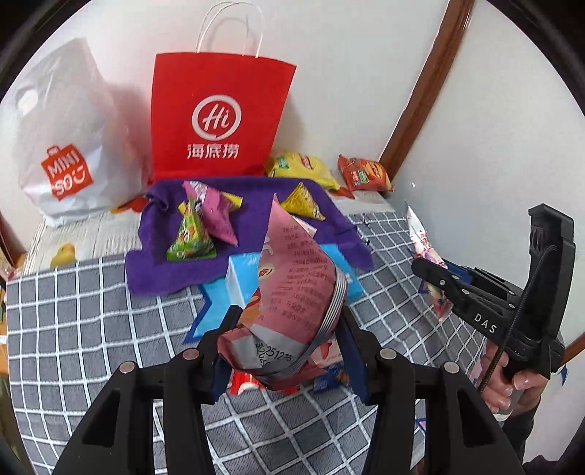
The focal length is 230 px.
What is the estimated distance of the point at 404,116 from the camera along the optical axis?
55.0 cm

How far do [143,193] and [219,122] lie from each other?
200mm

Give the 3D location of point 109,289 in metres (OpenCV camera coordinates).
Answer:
(-0.236, 0.047, 0.225)

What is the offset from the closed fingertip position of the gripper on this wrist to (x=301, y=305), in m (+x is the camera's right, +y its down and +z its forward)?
(0.005, -0.014, -0.040)

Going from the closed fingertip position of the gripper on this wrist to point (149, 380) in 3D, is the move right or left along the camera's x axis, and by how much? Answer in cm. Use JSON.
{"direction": "left", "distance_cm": 5.2}

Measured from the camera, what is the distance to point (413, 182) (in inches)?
24.84

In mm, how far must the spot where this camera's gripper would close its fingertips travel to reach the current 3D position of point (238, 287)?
115

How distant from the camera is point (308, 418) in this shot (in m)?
0.196

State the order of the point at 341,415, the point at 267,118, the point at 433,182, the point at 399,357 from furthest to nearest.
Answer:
the point at 433,182, the point at 267,118, the point at 341,415, the point at 399,357

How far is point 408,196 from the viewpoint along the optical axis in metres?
0.660

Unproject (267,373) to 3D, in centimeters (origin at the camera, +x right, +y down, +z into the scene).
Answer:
(-0.9, 5.1, 8.6)

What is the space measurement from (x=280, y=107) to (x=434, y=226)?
55.8 cm

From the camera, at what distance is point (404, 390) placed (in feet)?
0.180

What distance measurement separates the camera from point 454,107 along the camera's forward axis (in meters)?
0.417

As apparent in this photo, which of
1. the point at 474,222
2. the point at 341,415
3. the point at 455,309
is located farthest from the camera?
the point at 474,222

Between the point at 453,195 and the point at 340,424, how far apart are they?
2.091 feet

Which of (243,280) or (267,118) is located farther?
(267,118)

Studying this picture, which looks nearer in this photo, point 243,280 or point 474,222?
point 243,280

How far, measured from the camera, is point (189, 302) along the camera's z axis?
25.8cm

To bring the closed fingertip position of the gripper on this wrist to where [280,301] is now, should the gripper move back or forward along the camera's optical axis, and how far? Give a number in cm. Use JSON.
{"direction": "back", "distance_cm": 3.8}

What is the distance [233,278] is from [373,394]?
0.211 m

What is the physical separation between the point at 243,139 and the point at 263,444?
44.9 centimetres

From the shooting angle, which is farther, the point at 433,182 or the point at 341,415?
the point at 433,182

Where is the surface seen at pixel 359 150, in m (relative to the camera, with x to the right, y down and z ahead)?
(0.224, -0.327, 0.631)

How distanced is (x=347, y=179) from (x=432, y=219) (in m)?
0.299

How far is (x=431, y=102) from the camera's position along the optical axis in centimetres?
47.2

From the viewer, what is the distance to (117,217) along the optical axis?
30.8 centimetres
